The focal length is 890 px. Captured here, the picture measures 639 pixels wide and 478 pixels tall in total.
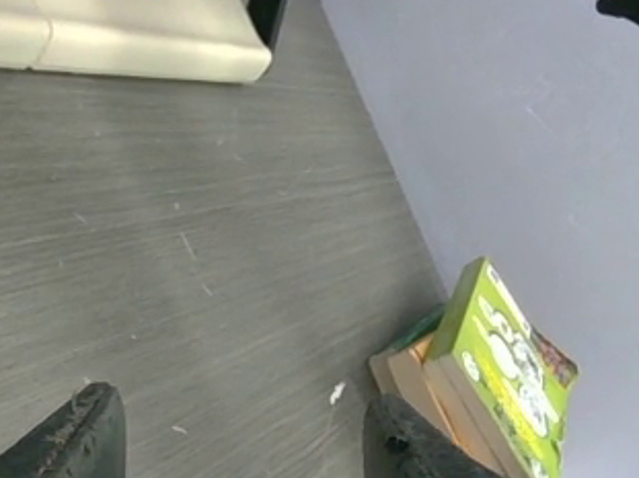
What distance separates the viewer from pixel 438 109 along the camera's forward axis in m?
0.831

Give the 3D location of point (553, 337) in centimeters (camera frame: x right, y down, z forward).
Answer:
(20.9, 9.0, 81.1)

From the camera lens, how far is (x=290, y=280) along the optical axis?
0.583m

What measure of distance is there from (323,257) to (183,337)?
0.649 ft

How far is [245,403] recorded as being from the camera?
482 millimetres

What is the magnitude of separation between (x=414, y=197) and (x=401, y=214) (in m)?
0.043

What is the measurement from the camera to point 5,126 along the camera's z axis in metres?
0.405

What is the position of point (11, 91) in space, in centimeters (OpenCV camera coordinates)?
(-14.7, -7.0, 41.9)

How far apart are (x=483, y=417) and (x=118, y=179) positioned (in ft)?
0.957

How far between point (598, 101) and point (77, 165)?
0.494 meters

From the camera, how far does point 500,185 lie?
0.816m

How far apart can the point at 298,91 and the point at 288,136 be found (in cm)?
6.9

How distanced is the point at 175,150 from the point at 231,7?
13.6cm

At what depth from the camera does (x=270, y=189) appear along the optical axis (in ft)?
2.010

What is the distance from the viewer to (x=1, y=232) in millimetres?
375

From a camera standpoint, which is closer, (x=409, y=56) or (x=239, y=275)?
(x=239, y=275)

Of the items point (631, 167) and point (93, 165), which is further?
point (631, 167)

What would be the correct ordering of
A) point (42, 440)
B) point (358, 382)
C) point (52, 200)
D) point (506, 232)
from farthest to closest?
point (506, 232)
point (358, 382)
point (52, 200)
point (42, 440)

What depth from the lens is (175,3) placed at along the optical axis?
541 millimetres

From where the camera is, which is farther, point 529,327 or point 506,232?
point 506,232

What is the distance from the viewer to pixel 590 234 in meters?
0.789

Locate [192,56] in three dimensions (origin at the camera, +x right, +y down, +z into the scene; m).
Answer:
(-0.078, -0.110, 0.545)

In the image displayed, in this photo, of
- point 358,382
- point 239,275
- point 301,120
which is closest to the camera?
point 239,275
